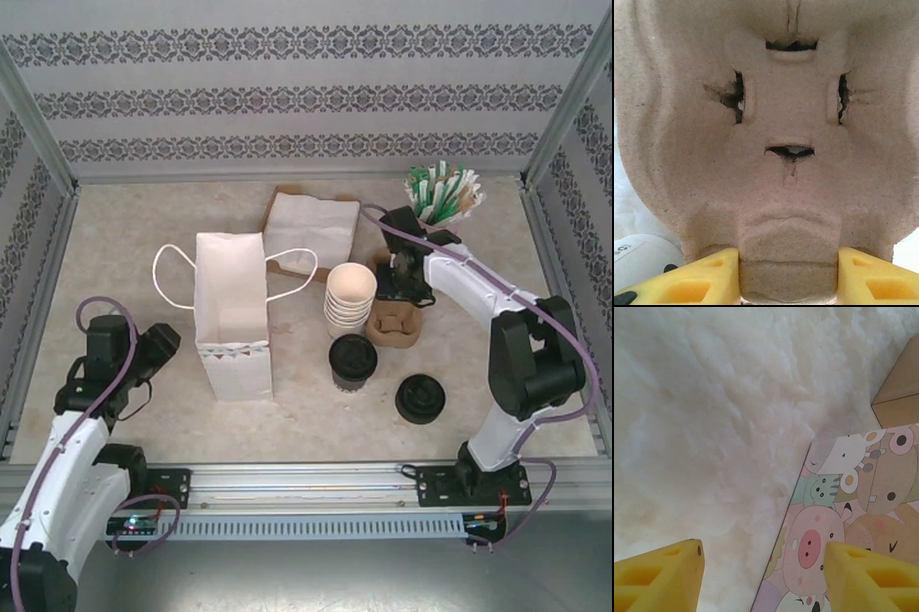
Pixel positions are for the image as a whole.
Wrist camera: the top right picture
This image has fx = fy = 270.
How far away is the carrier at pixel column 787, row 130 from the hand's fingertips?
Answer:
about 0.046 meters
